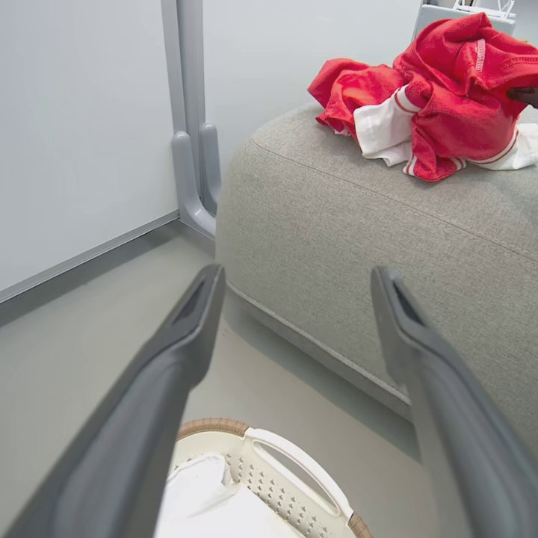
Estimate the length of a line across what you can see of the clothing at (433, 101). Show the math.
Real span ≈ 13.8 cm
Opposite edges: (422, 31), (445, 176)
Apparent span = √((445 - 422)² + (176 - 31)²) = 147 px
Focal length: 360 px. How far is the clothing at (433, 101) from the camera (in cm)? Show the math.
Distance from the camera = focal length · real span / apparent span = 360 · 13.8 / 147 = 33.8 cm
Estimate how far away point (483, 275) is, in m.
0.34
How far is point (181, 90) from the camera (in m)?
0.65
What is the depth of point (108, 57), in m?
0.52
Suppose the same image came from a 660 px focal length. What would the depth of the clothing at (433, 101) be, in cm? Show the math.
Distance from the camera = focal length · real span / apparent span = 660 · 13.8 / 147 = 62.0 cm
